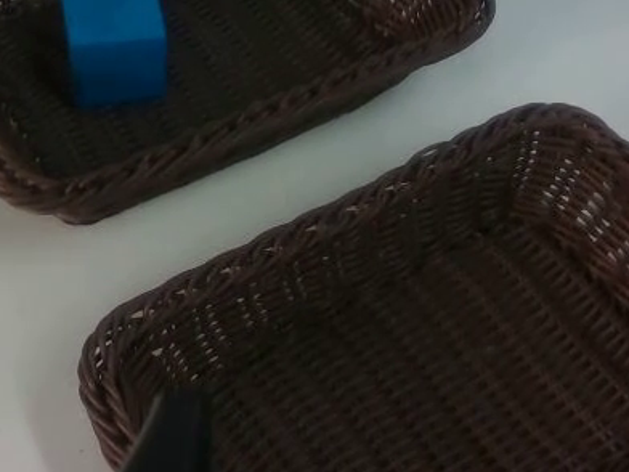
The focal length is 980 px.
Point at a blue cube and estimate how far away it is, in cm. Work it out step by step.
Location: (113, 7)
Endpoints: (67, 42), (164, 29)
Span in the image = √((164 - 67)² + (42 - 29)²) = 98 px
True span ≈ 4.9 cm
Distance = focal length × true span / span in the image = 980 × 4.9 / 98 = 49.0 cm
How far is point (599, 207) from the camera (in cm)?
49.0
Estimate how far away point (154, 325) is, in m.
0.421
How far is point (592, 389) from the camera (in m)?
0.471
